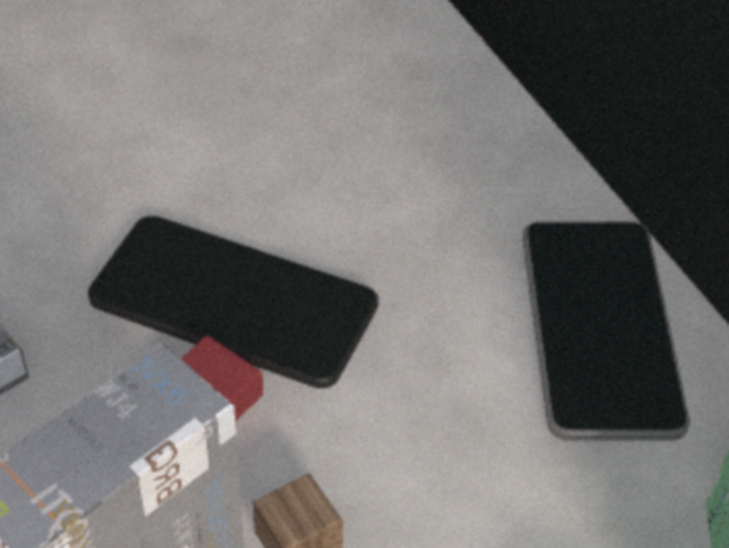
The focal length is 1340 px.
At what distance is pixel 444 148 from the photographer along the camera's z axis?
0.803 m

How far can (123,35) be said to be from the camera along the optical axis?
0.865 metres

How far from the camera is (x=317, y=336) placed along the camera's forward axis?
0.694m

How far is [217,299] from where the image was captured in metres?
0.709

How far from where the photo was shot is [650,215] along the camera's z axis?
79.02 inches

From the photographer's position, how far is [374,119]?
0.818 m

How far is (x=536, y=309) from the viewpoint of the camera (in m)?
0.712

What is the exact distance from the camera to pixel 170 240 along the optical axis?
0.736 meters

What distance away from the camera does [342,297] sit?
28.05 inches
